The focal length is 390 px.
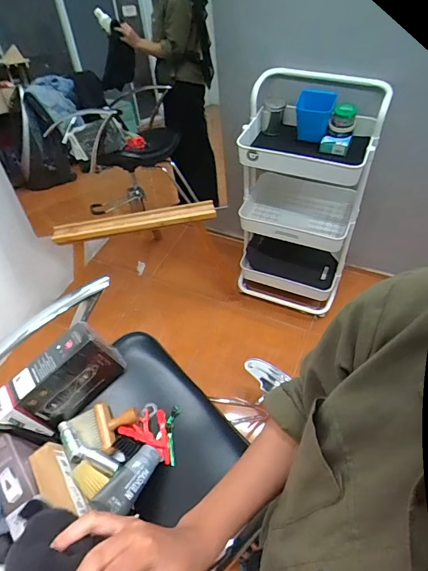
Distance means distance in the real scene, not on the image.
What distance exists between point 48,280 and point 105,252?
0.369 meters

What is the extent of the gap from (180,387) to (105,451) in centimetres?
23.0

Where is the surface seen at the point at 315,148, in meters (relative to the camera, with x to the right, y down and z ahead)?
(0.342, -0.459, 1.304)

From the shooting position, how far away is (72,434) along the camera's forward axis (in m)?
0.874

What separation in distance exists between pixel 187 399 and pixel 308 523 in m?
0.666

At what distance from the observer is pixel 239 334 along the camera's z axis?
1895 mm

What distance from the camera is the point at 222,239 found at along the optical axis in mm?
2142

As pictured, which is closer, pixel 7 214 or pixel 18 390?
pixel 18 390

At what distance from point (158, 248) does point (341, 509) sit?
1940 mm

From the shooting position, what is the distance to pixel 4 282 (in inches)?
67.63

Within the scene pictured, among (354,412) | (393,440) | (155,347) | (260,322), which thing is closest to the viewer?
(393,440)

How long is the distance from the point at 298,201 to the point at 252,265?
0.348 meters

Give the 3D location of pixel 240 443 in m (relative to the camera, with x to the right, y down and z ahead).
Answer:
(0.063, 0.376, 0.926)

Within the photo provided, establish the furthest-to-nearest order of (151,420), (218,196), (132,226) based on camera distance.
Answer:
(218,196)
(132,226)
(151,420)

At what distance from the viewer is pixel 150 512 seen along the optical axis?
2.634 feet

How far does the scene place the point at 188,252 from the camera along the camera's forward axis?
2053mm

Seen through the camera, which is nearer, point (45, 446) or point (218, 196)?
point (45, 446)

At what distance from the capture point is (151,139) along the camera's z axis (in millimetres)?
2167

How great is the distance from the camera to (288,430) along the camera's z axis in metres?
0.437

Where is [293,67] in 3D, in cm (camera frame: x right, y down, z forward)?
(24.3, -67.1, 119.4)

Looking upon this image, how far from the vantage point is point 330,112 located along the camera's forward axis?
1.280 meters

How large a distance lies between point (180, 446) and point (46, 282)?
4.165 feet

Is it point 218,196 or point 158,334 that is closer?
point 158,334
